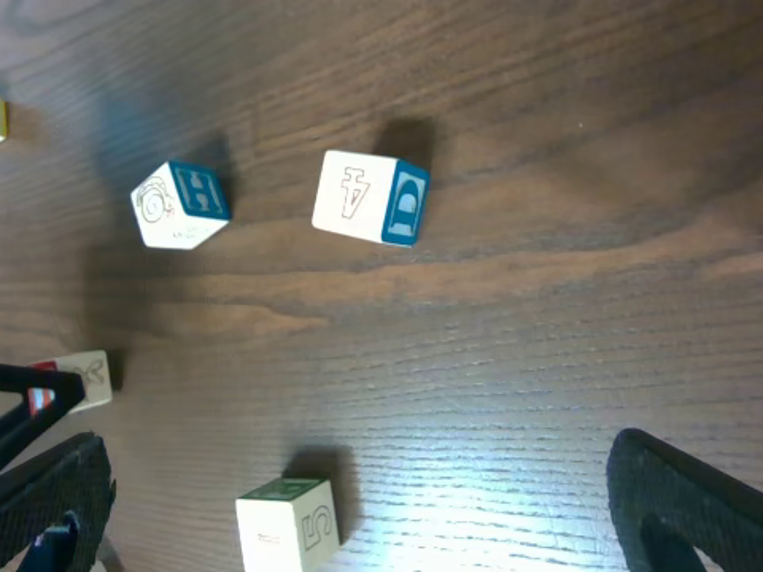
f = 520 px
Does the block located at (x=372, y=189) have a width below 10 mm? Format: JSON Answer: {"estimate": false}
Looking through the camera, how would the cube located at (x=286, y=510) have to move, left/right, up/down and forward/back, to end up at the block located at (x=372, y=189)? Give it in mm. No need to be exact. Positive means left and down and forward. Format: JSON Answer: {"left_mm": -33, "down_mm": -121, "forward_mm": -20}
